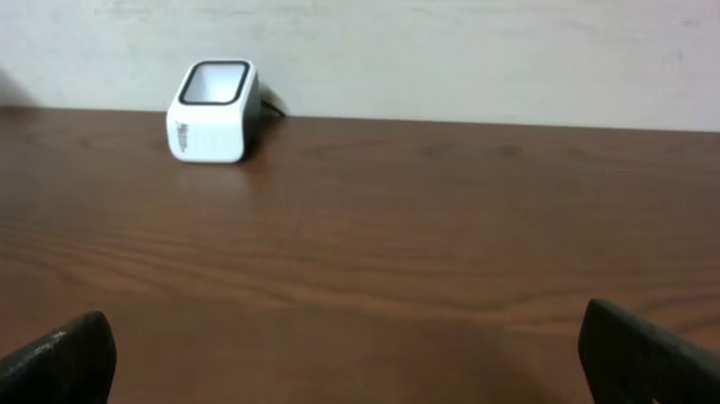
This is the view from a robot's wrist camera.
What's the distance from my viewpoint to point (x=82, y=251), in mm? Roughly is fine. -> 381
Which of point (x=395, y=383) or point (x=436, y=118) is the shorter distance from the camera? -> point (x=395, y=383)
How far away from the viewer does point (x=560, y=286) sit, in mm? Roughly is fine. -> 342
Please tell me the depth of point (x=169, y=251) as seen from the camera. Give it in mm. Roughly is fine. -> 380
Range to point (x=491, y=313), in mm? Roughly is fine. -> 320
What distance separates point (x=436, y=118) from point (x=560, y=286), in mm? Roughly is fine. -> 307
